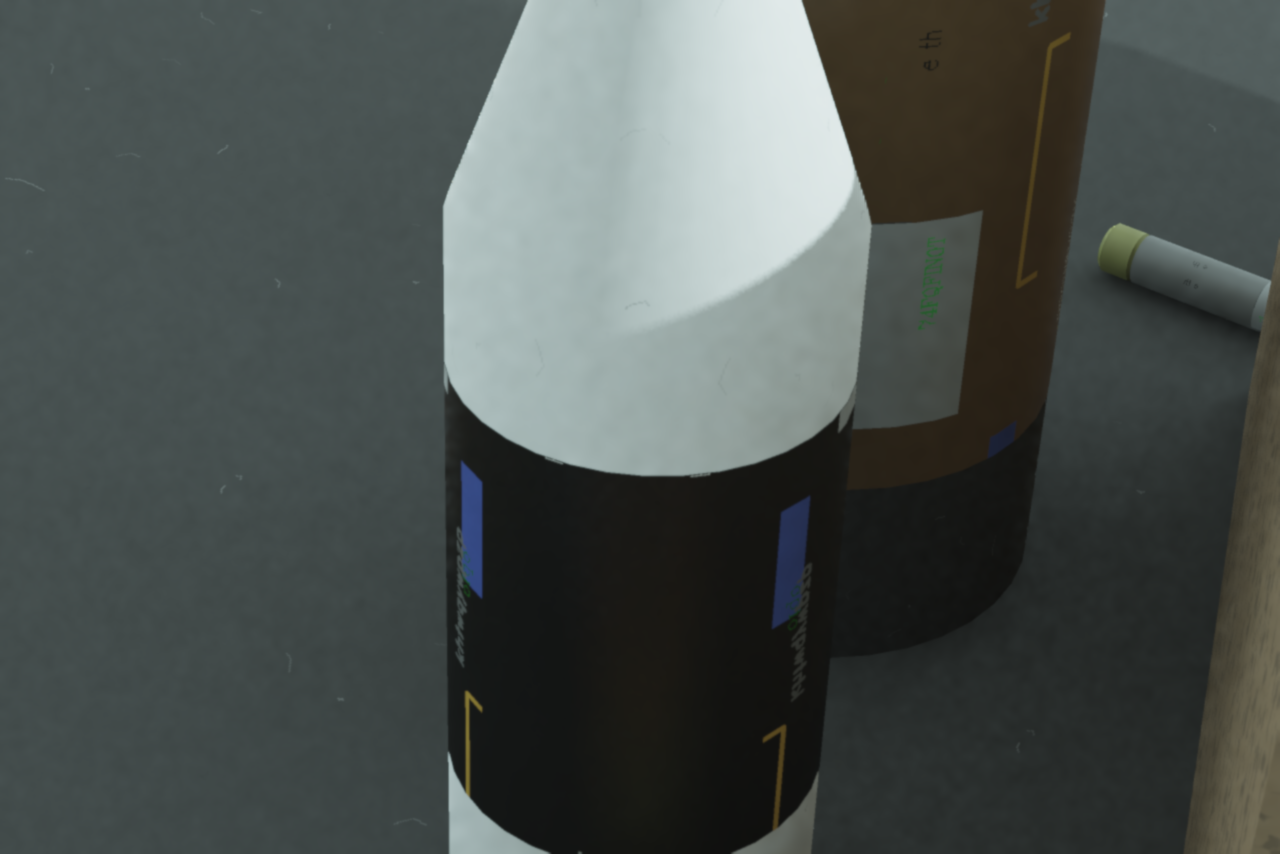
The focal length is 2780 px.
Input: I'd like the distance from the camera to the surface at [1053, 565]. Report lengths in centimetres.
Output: Around 55.0 centimetres.
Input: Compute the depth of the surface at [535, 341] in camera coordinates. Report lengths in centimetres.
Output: Around 37.1 centimetres.
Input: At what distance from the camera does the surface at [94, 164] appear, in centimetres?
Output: Around 66.2 centimetres.
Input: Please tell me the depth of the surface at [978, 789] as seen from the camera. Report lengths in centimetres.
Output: Around 49.7 centimetres.
